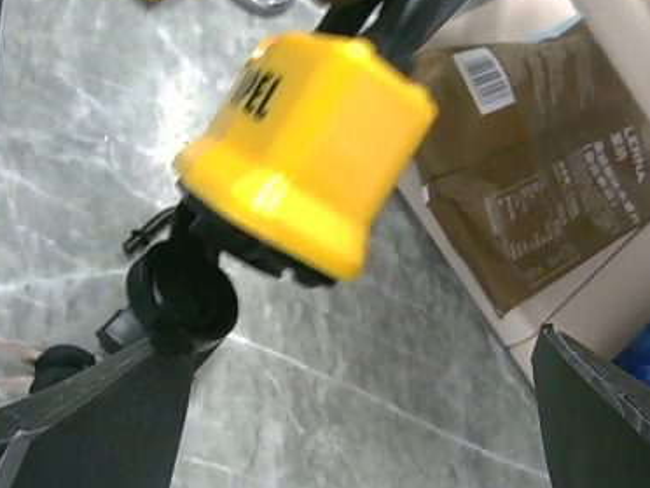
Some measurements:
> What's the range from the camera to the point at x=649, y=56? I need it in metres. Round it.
The point at x=649, y=56 sits about 0.31 m away.
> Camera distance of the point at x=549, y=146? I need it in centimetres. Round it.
The camera is 51 cm from the point at x=549, y=146.
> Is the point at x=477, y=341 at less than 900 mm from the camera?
Yes.
